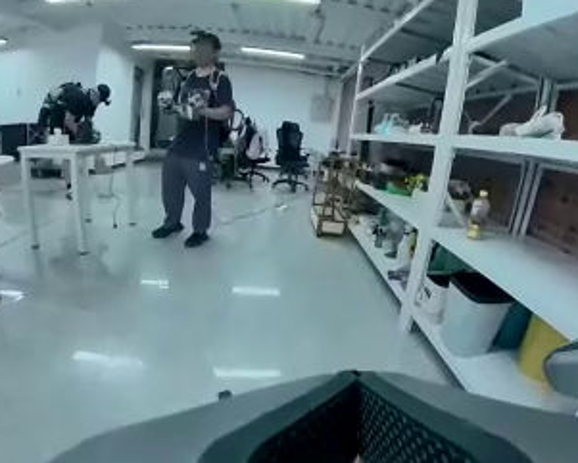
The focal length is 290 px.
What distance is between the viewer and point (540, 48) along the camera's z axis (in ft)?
2.289

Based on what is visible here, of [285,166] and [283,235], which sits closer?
[283,235]

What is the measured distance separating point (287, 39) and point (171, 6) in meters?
2.136

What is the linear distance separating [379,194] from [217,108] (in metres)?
1.317

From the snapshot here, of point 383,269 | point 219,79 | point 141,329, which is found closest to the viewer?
point 141,329

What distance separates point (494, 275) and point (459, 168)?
4.451 ft

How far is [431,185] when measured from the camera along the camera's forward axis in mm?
1200

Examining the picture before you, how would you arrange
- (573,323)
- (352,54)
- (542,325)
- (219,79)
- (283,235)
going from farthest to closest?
(352,54), (283,235), (219,79), (542,325), (573,323)

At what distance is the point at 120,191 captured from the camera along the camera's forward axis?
381.2cm

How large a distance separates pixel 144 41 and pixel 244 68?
2048 mm

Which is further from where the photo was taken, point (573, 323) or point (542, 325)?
point (542, 325)

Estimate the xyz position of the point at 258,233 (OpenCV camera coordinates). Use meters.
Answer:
(-0.286, 0.017, 2.723)

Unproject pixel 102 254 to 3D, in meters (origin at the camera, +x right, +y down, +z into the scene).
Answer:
(-1.366, 0.163, 2.034)

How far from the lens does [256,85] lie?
5.507 metres

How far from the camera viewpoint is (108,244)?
2207 millimetres

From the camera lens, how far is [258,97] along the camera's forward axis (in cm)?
553.0

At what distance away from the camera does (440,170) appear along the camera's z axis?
112.7cm

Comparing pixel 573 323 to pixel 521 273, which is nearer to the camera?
pixel 573 323

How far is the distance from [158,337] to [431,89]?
231.6 centimetres

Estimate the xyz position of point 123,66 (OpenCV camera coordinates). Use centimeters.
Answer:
(-339.8, -321.1, 518.8)

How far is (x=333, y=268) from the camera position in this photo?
2.101 m

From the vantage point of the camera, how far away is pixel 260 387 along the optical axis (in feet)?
3.418

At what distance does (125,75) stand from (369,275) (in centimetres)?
619.8
